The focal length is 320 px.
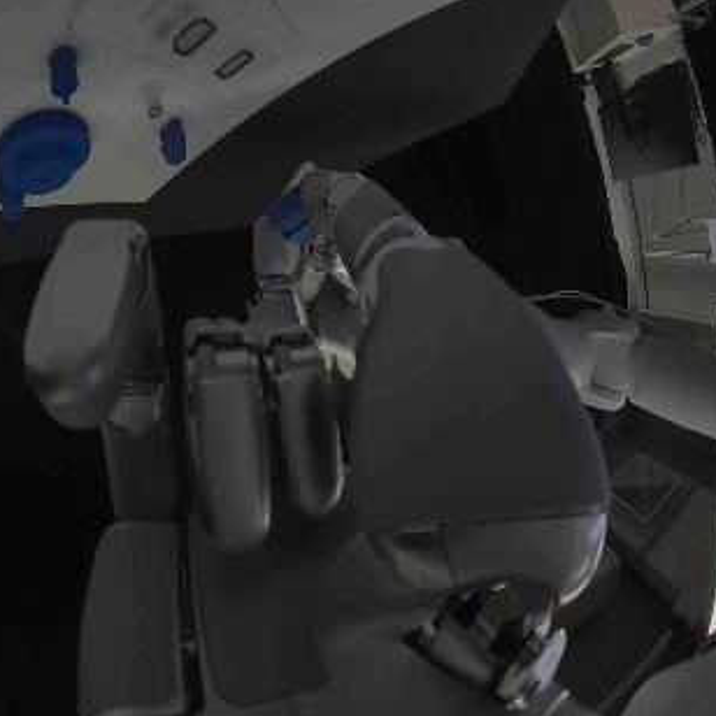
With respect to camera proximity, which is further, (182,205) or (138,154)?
(182,205)

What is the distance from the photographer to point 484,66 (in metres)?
0.295

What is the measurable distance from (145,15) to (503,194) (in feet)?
4.489

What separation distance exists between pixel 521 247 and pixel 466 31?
3.820ft

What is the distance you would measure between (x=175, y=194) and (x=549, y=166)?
4.622 feet

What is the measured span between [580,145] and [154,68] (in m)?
1.563

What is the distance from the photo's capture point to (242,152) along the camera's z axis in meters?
0.280

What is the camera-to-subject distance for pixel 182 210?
0.347 meters

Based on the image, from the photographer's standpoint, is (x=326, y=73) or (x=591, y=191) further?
(x=591, y=191)

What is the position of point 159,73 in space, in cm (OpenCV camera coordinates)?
(-11.2, -12.2, 11.9)

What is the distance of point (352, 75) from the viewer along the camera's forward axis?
0.746 feet

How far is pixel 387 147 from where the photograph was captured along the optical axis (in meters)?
0.496

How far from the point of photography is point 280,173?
15.50 inches

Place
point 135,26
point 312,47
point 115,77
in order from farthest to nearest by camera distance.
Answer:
1. point 312,47
2. point 115,77
3. point 135,26

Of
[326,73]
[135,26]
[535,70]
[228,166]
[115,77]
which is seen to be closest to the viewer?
[135,26]

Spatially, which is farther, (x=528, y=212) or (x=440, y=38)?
(x=528, y=212)

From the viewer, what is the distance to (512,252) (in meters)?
1.207

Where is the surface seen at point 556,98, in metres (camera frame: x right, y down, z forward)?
(0.905, -0.876, 1.012)

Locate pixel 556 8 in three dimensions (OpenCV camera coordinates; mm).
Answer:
(209, -270, 192)

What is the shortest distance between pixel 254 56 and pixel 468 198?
1.228 metres

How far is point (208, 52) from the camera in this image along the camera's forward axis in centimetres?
12.3

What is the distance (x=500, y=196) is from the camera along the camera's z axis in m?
1.167

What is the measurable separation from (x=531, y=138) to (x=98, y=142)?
146.8 centimetres
